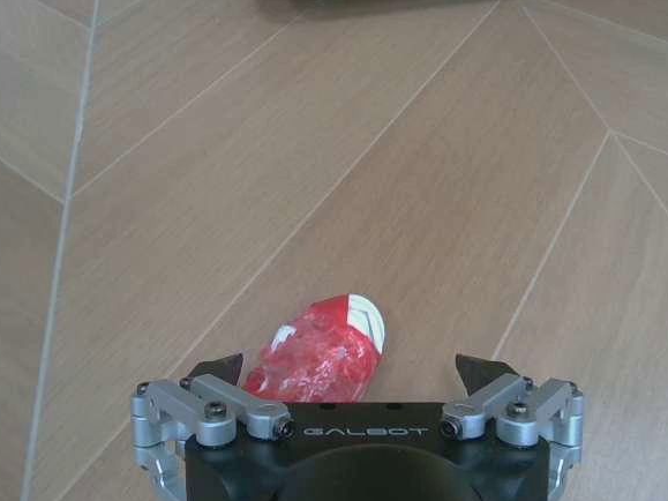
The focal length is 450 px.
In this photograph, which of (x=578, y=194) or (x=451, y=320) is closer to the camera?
(x=451, y=320)

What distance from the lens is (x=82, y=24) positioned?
40.3 centimetres

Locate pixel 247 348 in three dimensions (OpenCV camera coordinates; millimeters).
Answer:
(-48, 54, 247)

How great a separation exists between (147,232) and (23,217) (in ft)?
0.281

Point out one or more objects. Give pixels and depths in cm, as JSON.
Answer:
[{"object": "crumpled red wrapper", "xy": [313, 353], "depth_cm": 21.1}]

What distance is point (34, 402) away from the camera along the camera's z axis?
23.0cm

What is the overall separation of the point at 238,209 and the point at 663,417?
0.882 feet

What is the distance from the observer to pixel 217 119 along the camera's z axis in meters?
0.342

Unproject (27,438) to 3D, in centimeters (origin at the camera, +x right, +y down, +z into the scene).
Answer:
(-15.4, 9.4, 22.1)

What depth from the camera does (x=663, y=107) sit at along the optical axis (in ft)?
1.181

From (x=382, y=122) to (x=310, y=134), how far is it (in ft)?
0.181

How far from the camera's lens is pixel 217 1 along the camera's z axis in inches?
16.81

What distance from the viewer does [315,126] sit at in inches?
13.37

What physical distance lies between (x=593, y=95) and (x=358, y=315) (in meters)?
0.288

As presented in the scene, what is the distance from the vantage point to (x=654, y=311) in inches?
10.48

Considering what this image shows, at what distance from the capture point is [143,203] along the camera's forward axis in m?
0.299

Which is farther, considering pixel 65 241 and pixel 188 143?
pixel 188 143
